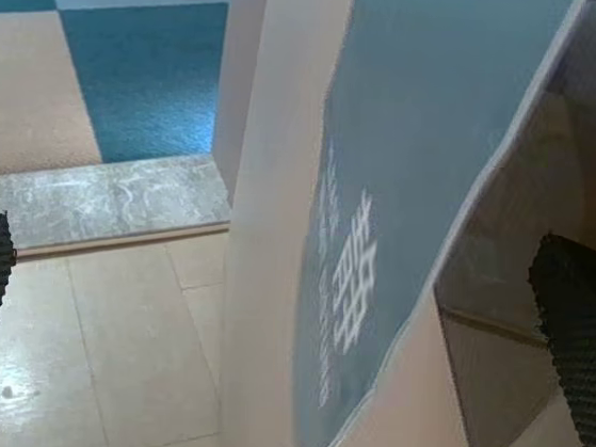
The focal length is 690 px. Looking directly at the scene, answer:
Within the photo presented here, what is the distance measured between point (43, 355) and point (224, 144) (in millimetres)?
584

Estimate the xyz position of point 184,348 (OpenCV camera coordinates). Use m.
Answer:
(-0.206, 0.224, 1.207)

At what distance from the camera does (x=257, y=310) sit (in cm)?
90.5

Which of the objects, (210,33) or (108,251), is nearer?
(108,251)

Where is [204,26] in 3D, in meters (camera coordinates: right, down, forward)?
(-0.283, -0.571, 2.043)

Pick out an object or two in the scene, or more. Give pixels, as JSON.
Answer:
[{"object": "sign", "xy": [430, 139]}]

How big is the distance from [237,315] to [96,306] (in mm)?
291

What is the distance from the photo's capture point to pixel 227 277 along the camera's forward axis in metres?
1.275

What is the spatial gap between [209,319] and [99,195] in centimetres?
38.6

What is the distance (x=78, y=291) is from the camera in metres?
1.251

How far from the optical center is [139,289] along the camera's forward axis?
1.282 metres

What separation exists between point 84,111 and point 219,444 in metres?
0.934

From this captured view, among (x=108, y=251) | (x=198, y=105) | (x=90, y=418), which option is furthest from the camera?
(x=198, y=105)

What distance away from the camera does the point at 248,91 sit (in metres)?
1.226

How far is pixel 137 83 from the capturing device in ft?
5.817

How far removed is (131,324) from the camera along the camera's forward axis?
122.1 cm

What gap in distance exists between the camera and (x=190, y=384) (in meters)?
1.154
